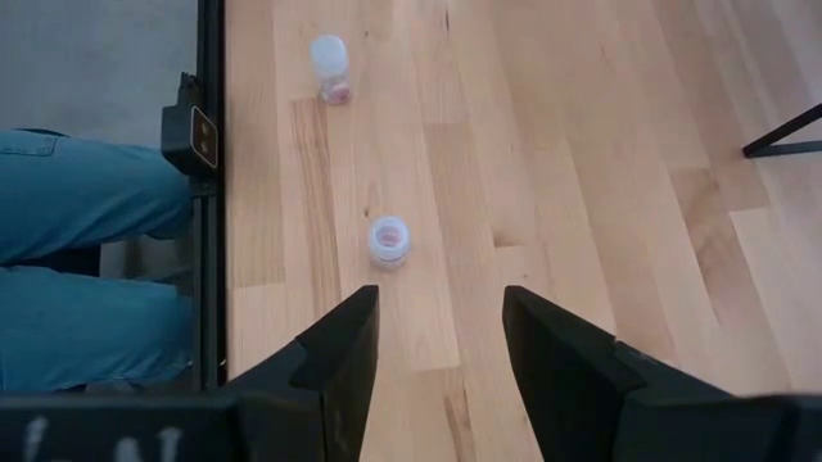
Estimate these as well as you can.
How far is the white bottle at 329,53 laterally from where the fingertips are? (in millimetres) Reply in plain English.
About 79 mm left, I think.
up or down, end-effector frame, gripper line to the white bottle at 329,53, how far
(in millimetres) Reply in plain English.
Around 74 mm up, I think.
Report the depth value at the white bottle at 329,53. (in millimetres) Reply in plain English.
It's about 359 mm away.
